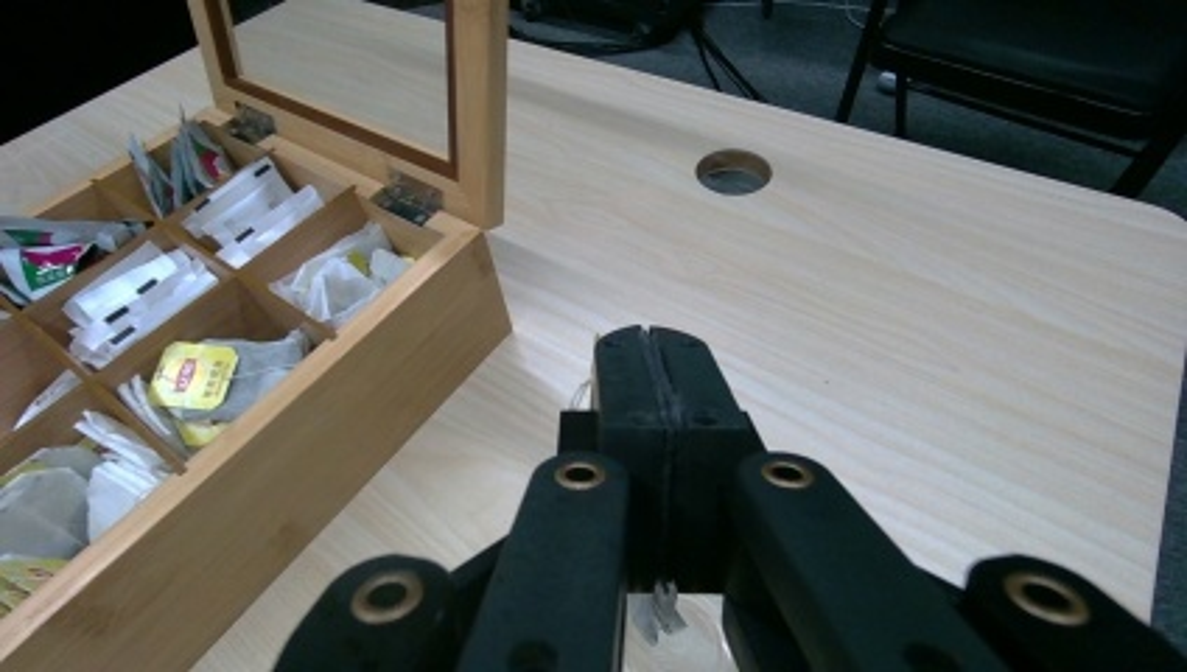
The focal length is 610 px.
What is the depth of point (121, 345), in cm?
25.0
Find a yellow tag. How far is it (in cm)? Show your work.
Position in the image: (191, 379)
Edge pixels: (157, 372), (229, 379)
Size in pixels = sqrt((229 - 157)^2 + (379 - 372)^2) = 72 px
Actual size ≈ 3.1 cm
Distance from the camera = focal length * actual size / size in pixels = 610 * 3.1 / 72 = 26.3 cm
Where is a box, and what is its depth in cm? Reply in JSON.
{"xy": [141, 600], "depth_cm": 20.8}
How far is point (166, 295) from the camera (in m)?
0.286
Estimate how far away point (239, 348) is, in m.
0.260
